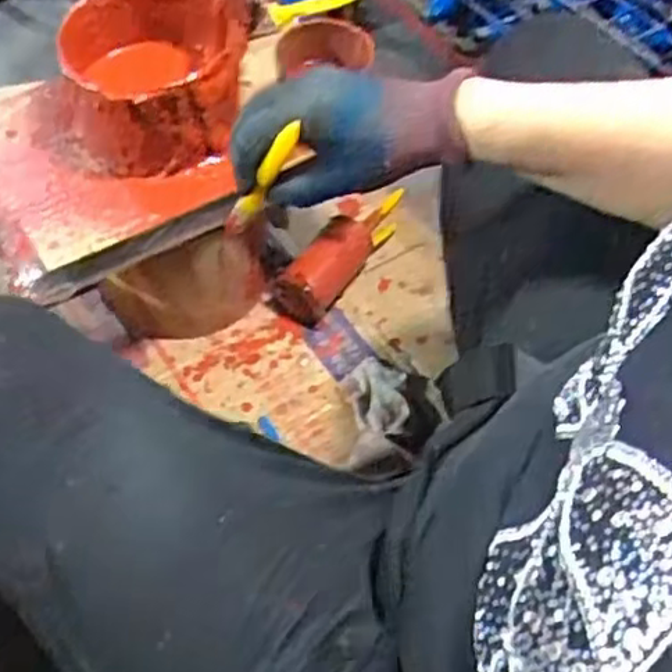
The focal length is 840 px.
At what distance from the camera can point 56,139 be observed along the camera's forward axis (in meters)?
0.859

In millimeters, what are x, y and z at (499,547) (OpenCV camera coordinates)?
(60, 79, 310)

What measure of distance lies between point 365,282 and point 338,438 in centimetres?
22.9

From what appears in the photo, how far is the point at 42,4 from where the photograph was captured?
1340 mm

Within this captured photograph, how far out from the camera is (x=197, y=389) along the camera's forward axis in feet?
3.116

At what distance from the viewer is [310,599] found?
1.315 ft

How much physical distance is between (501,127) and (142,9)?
0.496m

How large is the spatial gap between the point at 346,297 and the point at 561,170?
0.523 meters

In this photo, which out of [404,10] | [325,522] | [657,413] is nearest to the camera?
[657,413]

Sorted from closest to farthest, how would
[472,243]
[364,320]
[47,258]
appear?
[472,243] → [47,258] → [364,320]

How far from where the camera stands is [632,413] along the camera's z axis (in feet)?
0.858

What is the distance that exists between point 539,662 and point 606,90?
1.210ft

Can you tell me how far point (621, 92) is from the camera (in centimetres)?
49.6

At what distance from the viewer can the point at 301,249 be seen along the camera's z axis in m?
1.014

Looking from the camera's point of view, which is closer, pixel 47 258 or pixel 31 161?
pixel 47 258

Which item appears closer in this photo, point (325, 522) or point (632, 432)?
point (632, 432)

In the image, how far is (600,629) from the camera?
8.29 inches

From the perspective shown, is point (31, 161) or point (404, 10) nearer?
point (31, 161)

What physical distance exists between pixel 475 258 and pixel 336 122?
0.572ft

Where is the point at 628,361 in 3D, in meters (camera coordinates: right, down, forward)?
(0.095, 0.009, 0.277)

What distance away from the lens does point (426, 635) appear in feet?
1.213

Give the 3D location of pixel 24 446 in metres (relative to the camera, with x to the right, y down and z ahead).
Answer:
(-0.153, 0.054, 0.400)

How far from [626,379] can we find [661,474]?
48 millimetres
